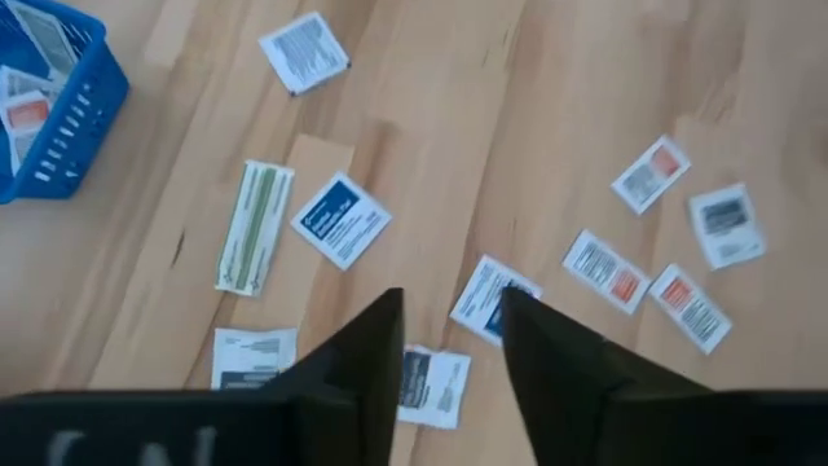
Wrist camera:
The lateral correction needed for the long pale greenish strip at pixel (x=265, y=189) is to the left.
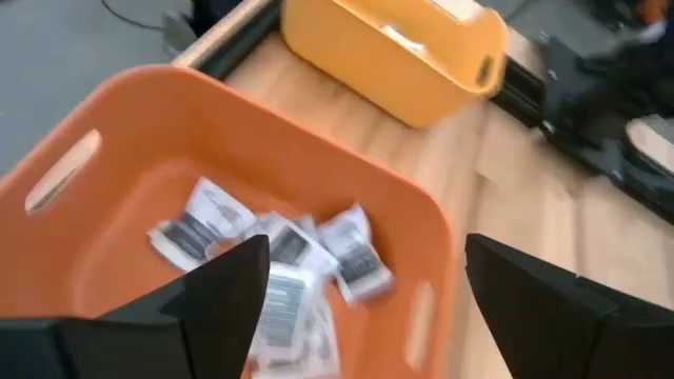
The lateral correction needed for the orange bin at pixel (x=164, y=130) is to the left.
